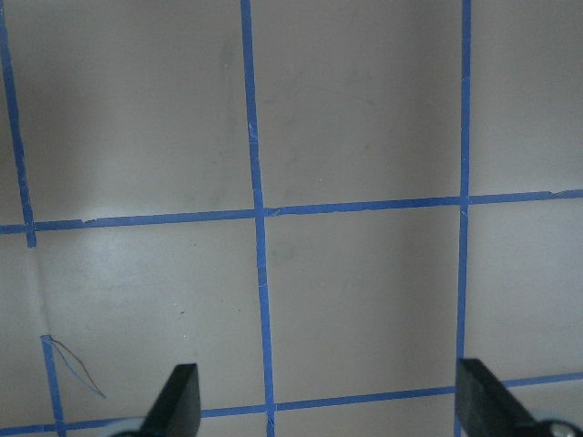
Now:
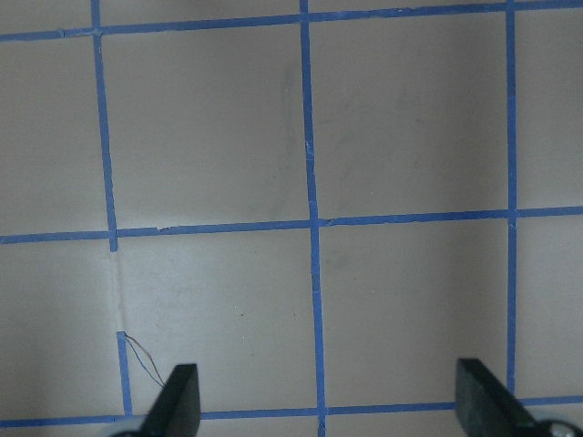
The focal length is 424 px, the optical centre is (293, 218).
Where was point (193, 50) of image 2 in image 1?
[116, 15]
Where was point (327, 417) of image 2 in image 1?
[276, 413]
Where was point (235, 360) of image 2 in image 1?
[176, 360]
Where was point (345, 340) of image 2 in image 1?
[294, 335]
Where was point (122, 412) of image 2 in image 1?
[52, 421]
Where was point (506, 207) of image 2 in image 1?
[458, 193]
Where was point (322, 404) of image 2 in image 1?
[271, 400]
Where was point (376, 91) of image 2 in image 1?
[325, 68]
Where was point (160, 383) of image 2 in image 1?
[95, 388]
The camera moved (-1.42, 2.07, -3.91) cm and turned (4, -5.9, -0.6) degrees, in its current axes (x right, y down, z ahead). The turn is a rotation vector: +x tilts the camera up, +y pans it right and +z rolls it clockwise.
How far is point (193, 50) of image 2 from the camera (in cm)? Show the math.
Same point in image 1: (116, 15)
Lens distortion: small
Without the rotation = (116, 15) rotated by (-4, 5.9, 0.6) degrees = (171, 55)
Parallax in x = 171 - 193 = -22 px
Pixels from centre = 171 - 293 = -122 px
Depth = (focal length * move right - pixels from centre * move ahead) / parallax = (424 * (-1.42) - (-122) * (-3.91)) / (-22) = (-602.08 - 477.02) / (-22) = -1079.1 / (-22) = 49.0 cm
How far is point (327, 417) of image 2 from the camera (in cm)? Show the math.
Same point in image 1: (276, 413)
Lens distortion: small
Without the rotation = (276, 413) rotated by (-4, 5.9, 0.6) degrees = (318, 450)
Parallax in y = 450 - 417 = 33 px
Pixels from centre = 450 - 218 = 232 px
Depth = (focal length * move down - pixels from centre * move ahead) / parallax = (424 * 2.07 - 232 * (-3.91)) / 33 = (877.68 - (-907.12)) / 33 = 1784.8 / 33 = 54.1 cm
